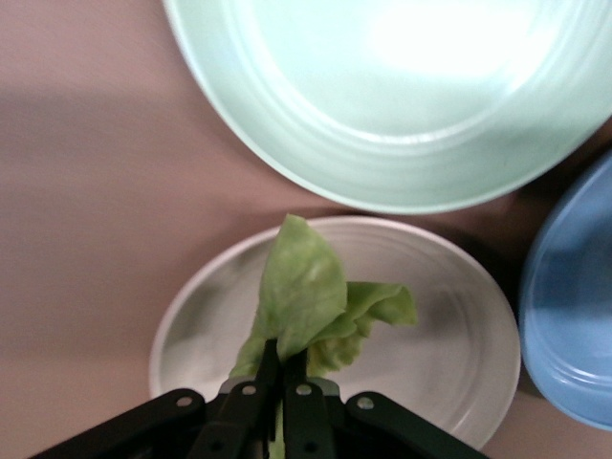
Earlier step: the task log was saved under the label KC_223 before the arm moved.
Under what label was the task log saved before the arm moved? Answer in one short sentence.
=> The task log was saved under the label KC_223.
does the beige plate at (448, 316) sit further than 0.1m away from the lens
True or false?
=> True
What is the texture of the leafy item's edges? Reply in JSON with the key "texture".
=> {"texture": "ruffled"}
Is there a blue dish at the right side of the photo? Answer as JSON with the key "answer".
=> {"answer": "yes"}
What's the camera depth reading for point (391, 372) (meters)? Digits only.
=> 0.222
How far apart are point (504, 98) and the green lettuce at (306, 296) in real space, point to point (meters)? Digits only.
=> 0.126
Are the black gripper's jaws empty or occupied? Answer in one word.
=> Occupied
